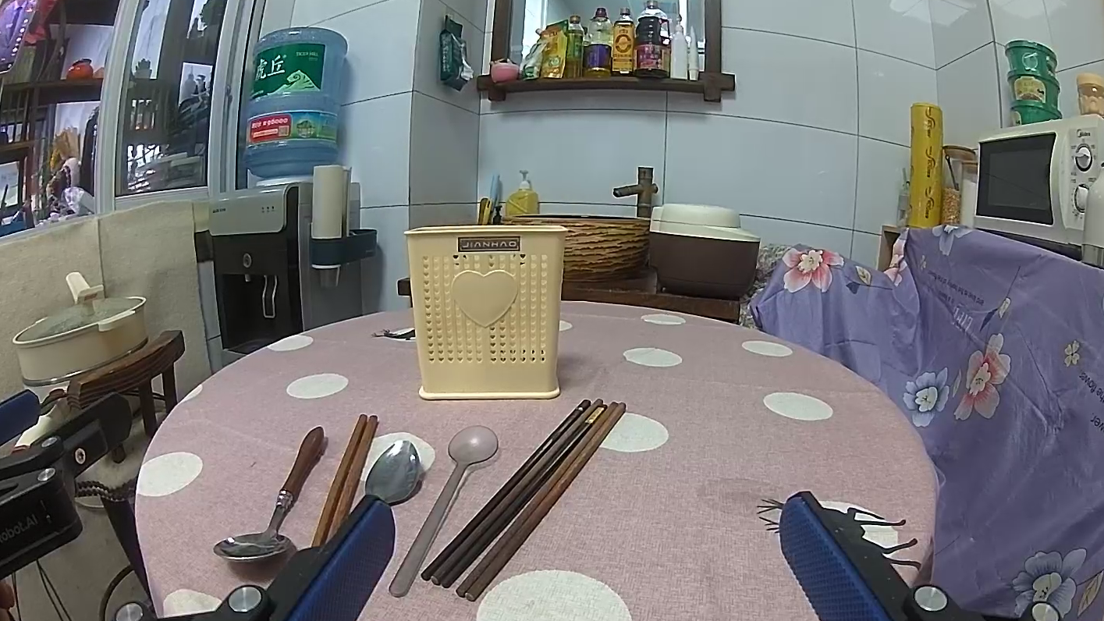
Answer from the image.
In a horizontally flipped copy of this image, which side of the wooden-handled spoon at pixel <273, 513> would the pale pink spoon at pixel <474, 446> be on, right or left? left
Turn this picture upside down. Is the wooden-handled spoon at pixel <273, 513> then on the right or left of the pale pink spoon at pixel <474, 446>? right
